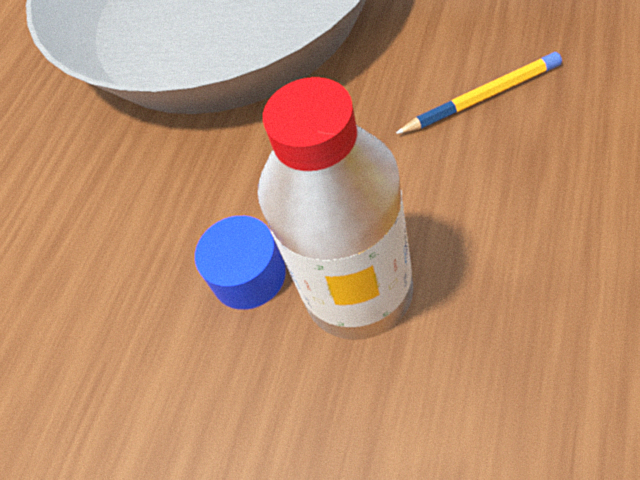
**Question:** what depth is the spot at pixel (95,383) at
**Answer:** approx. 12.6 inches

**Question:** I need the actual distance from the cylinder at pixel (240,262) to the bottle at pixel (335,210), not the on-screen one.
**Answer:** approx. 3.8 inches

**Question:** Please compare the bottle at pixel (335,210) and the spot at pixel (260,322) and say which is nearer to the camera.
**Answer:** the bottle at pixel (335,210)

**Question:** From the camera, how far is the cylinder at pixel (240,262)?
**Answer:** approx. 12.3 inches

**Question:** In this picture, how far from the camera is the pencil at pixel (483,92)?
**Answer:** approx. 14.3 inches

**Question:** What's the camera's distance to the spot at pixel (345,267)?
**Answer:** approx. 9.8 inches

